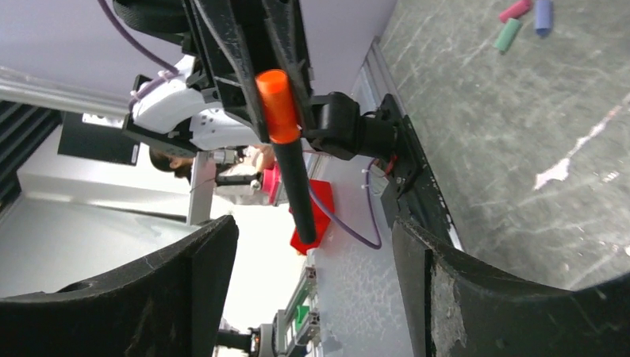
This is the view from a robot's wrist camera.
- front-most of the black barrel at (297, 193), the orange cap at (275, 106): orange cap
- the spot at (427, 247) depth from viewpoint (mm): 99
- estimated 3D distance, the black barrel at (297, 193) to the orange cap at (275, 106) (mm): 53
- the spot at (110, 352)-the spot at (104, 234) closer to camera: spot at (110, 352)
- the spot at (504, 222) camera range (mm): 318
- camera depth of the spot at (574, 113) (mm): 266
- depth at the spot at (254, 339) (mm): 1037
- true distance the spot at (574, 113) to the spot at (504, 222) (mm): 112
